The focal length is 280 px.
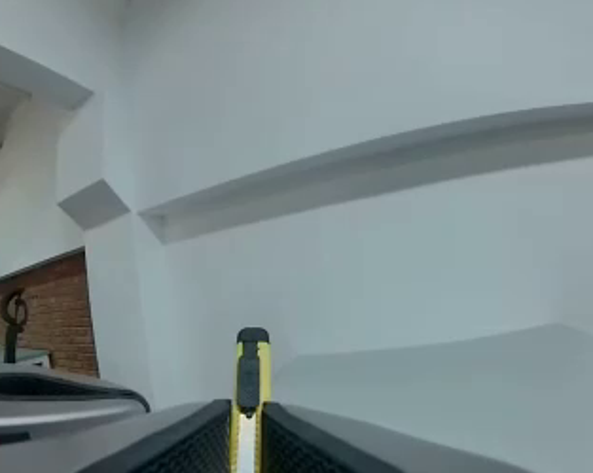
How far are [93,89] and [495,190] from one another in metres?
1.835

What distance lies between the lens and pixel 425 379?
0.680m

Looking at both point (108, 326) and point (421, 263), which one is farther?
point (108, 326)

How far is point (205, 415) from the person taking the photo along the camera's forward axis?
87mm

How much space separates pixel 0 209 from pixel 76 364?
1657mm

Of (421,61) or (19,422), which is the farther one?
(421,61)

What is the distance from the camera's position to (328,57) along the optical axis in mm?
1023

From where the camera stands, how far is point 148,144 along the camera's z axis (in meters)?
1.223

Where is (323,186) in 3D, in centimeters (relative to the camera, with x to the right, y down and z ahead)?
(10.6, -19.9, 113.7)

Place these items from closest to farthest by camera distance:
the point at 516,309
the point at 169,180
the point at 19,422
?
the point at 19,422, the point at 516,309, the point at 169,180

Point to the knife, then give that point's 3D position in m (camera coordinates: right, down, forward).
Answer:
(247, 447), at (-0.018, 0.084, 0.096)

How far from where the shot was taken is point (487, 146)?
97.9cm

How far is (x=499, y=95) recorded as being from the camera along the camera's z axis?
847 mm

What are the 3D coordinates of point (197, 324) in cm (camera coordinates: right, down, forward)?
(-45.2, 40.8, 123.0)

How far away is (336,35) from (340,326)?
113.5 cm

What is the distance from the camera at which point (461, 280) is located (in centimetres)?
96.3

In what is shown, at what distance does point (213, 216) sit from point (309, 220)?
0.447 meters

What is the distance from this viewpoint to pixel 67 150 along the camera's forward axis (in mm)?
1172
